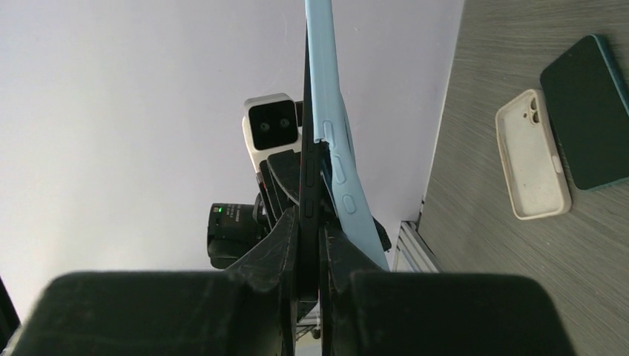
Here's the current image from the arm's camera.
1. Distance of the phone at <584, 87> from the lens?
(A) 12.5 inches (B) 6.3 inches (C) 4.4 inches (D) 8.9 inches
A
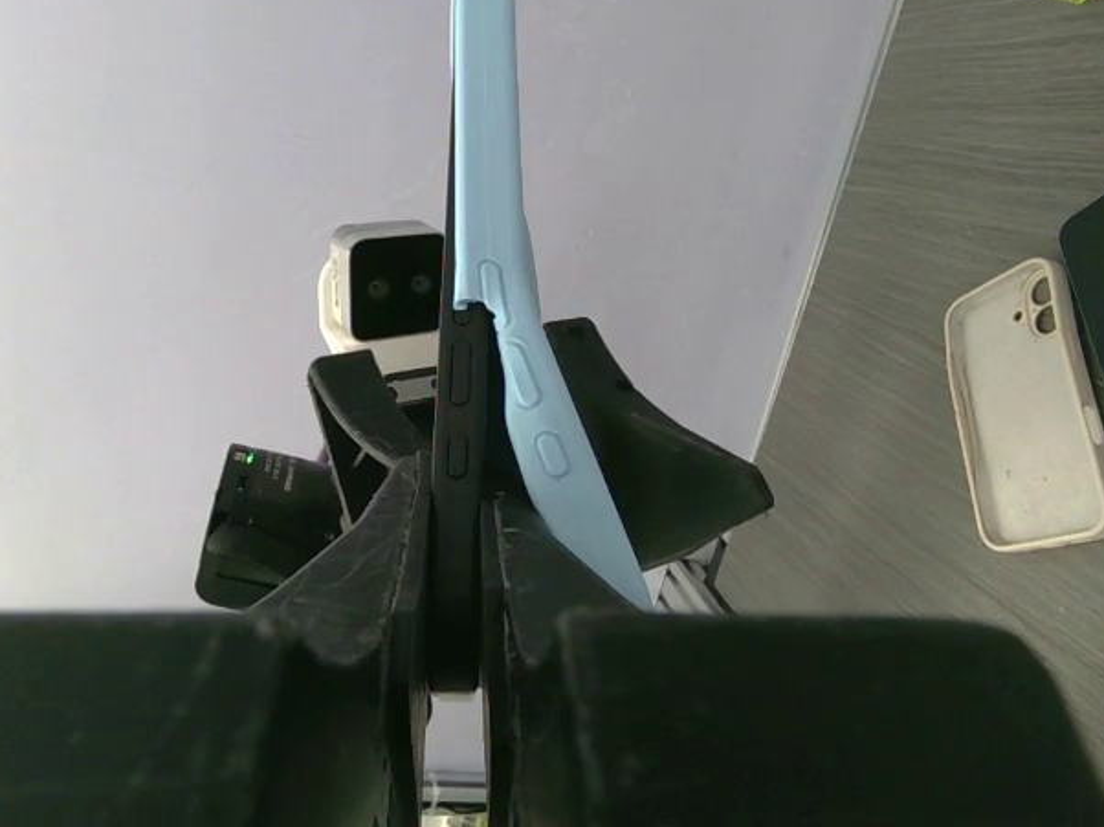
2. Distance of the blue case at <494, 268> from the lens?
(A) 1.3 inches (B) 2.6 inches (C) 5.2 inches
C
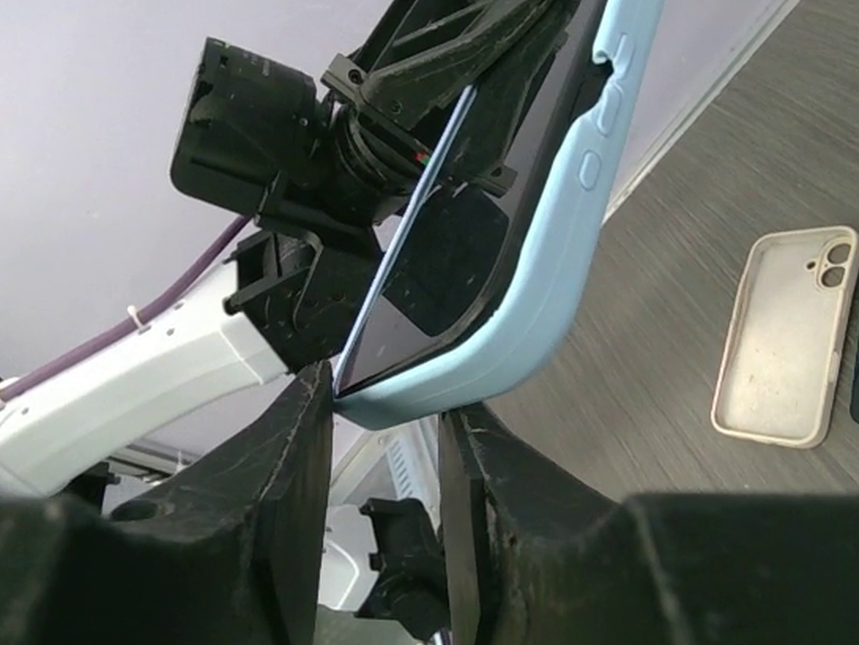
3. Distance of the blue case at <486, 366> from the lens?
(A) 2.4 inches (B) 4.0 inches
B
